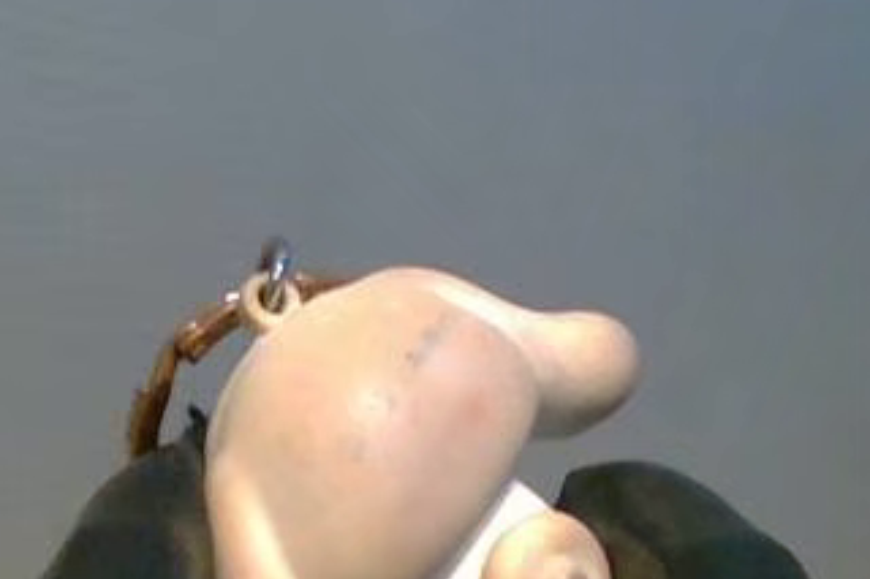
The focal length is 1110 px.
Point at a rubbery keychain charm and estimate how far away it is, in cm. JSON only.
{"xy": [387, 528], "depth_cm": 8.2}
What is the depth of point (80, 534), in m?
0.081
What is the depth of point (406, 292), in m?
0.091
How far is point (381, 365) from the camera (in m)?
0.085
